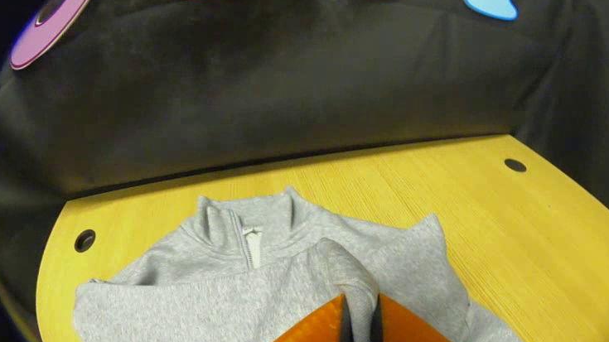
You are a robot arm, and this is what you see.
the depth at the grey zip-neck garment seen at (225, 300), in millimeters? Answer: 219 mm.
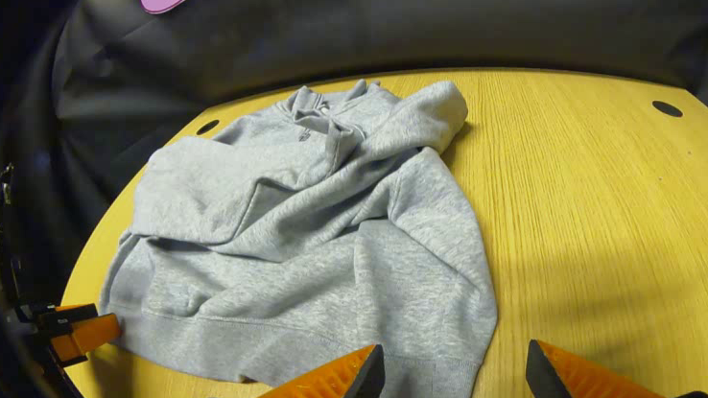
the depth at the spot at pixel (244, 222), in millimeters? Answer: 249 mm.
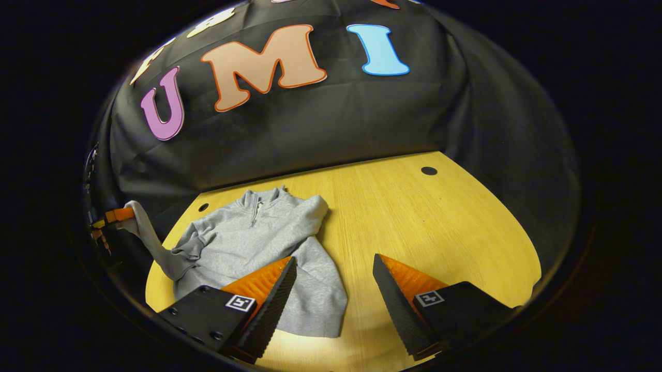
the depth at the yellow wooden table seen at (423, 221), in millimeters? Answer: 315 mm.
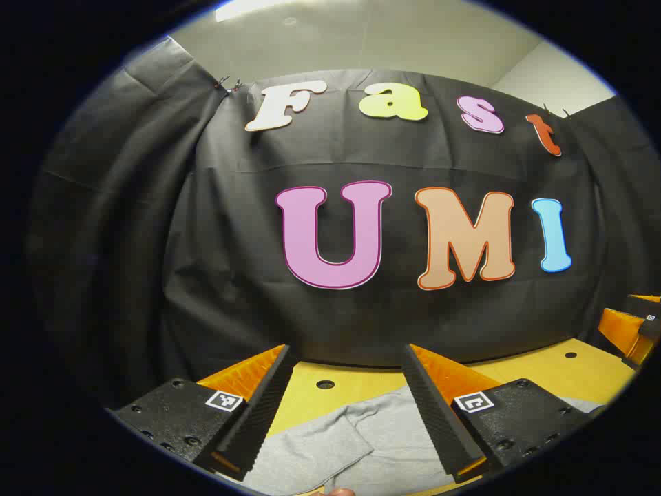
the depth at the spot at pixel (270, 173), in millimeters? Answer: 623 mm.
